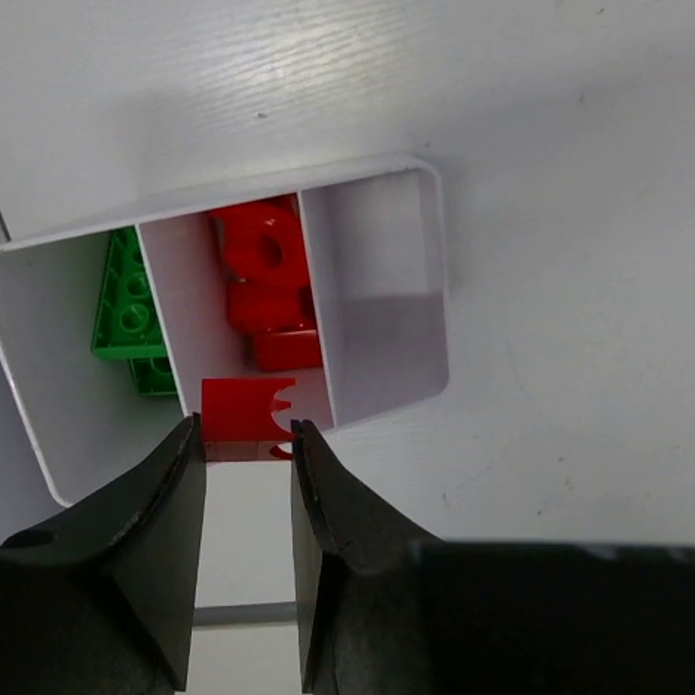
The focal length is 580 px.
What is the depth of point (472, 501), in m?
0.339
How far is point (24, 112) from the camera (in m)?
0.289
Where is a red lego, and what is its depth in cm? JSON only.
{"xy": [239, 429], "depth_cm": 13.6}
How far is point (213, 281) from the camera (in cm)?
25.2
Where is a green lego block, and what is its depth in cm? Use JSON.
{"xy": [128, 333], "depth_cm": 24.1}
